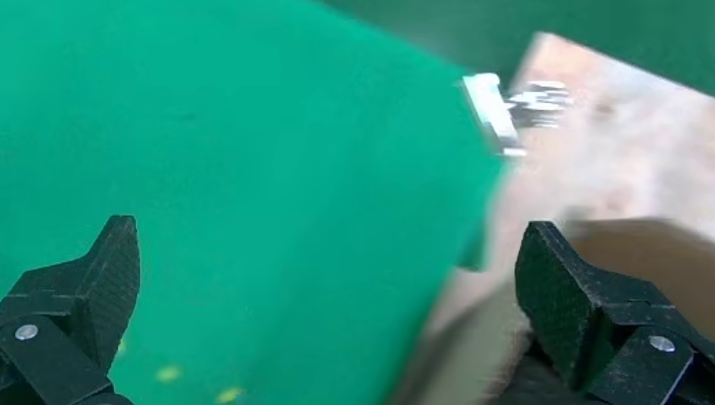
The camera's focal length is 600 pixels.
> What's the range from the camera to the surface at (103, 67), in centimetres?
Approx. 54.5cm.
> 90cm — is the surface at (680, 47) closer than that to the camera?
Yes.
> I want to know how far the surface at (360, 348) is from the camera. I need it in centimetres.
Approx. 47.1cm.
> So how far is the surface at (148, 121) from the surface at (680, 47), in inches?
Approx. 17.9in.
